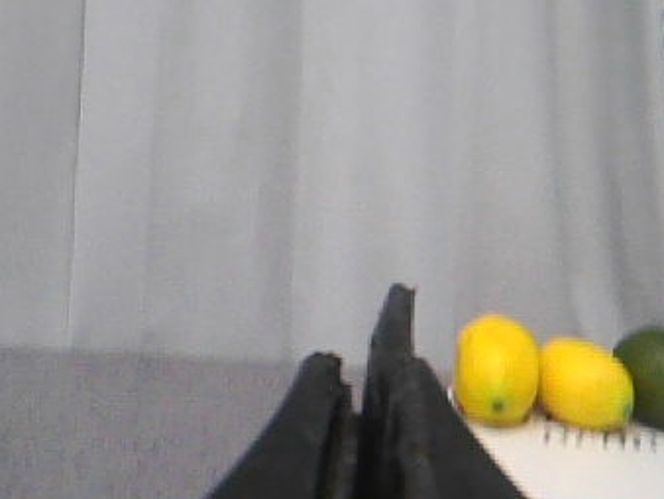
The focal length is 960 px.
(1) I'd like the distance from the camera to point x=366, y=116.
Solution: 789 millimetres
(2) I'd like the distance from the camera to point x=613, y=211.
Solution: 803 millimetres
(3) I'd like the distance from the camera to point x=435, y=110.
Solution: 787 millimetres
